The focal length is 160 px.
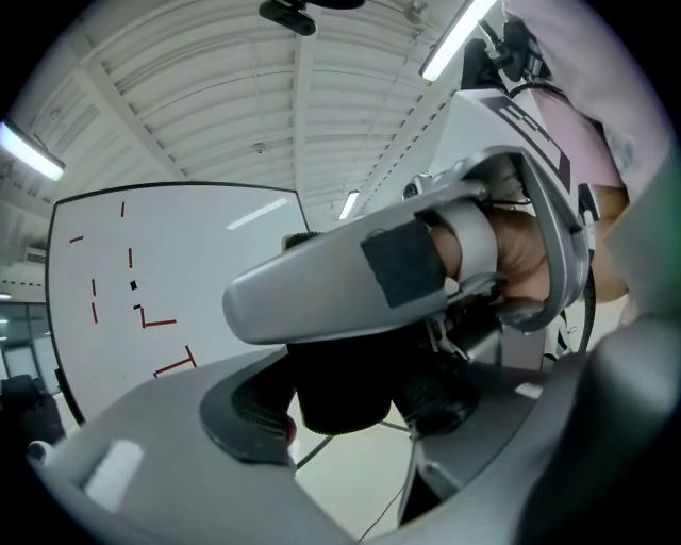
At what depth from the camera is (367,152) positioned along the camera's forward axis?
2.381m

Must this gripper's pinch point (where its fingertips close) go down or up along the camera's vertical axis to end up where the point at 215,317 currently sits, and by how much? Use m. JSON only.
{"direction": "down", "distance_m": 0.108}

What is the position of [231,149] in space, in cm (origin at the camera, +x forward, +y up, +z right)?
(142.3, 144.2, -128.9)

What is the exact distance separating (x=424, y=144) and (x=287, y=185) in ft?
8.355

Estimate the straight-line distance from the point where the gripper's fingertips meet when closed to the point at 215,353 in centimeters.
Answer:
56.9

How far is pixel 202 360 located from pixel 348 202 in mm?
3258

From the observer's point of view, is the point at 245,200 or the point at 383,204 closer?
the point at 245,200

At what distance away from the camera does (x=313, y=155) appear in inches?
83.04

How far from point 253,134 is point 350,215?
12.010 feet

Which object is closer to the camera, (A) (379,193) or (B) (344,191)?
(B) (344,191)

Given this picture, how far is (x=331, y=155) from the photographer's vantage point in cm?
223.9

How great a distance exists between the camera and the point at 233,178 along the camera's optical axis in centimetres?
190.1

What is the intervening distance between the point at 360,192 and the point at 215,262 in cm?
389.6

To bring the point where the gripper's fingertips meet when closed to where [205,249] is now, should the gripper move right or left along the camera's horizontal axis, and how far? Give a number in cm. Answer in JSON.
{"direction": "left", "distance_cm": 50.1}

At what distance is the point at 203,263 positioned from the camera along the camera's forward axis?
473 millimetres

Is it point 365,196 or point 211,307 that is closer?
point 211,307

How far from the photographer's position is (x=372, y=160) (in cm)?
264.8

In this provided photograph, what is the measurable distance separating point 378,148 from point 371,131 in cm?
47.9

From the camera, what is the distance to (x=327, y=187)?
3.173 meters

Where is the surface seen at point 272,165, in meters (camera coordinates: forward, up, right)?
(2.006, 1.539, -0.978)

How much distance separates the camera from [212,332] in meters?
0.435

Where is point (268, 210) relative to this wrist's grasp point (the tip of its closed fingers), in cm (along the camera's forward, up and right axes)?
(61.8, 35.2, -35.9)

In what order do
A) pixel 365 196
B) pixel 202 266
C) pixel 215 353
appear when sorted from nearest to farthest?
pixel 215 353 < pixel 202 266 < pixel 365 196

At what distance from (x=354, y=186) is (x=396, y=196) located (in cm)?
105.0

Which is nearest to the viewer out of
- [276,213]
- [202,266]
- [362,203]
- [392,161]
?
[202,266]

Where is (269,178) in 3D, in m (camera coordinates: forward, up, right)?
(2.256, 1.485, -1.126)

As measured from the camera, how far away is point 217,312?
468 millimetres
